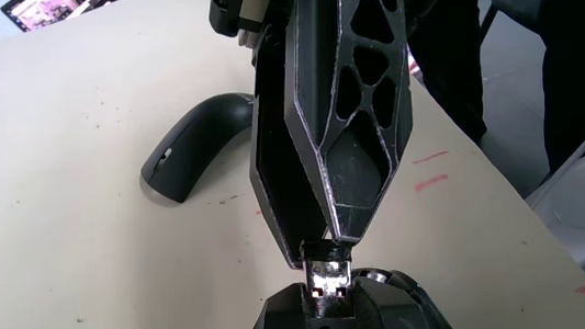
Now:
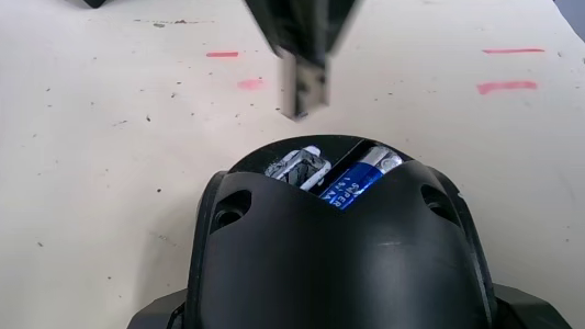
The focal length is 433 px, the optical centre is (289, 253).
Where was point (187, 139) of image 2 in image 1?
[263, 267]
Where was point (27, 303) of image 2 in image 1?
out of view
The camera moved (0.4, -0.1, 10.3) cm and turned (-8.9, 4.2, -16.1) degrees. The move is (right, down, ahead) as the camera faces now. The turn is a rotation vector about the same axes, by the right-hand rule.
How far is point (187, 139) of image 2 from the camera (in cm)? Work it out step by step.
Same point in image 1: (263, 267)
Lens distortion: small
Corrected for the turn = (263, 267) rotated by (8.9, -4.2, 16.1) degrees = (238, 188)
Shift in x = 238 - 187 = 51 px
Pixels from centre = 238 - 289 = -51 px
Depth = (focal length × move right - pixels from centre × move ahead) / shift = (433 × 0.4 - (-51) × 10.3) / 51 = (173.2 - (-525.3)) / 51 = 698.5 / 51 = 13.7 cm
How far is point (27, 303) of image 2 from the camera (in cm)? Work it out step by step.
Same point in image 1: out of view, so can't triangulate
Depth ≈ 10.2 cm
